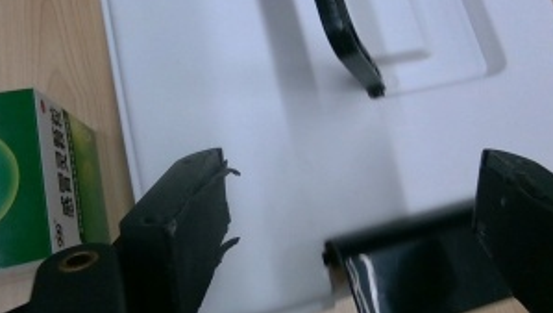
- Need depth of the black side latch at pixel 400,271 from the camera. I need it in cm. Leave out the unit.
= 12.3
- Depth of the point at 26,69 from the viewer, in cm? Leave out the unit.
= 29.3
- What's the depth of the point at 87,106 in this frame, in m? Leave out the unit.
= 0.289
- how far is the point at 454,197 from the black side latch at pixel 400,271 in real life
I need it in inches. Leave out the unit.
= 1.5
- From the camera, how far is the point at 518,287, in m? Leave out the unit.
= 0.077
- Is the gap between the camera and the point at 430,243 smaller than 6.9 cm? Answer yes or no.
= no
